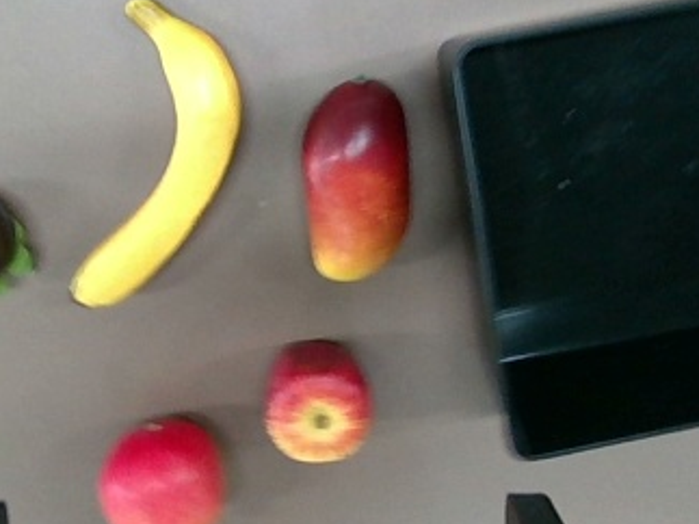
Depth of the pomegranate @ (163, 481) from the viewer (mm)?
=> It's roughly 517 mm from the lens.
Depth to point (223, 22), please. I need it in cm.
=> It's 48.8 cm away.
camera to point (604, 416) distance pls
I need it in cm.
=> The camera is 50.6 cm from point (604, 416).
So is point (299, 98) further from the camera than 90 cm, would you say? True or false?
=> False
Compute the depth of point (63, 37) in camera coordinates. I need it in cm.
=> About 48.2 cm.
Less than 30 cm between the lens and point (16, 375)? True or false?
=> False
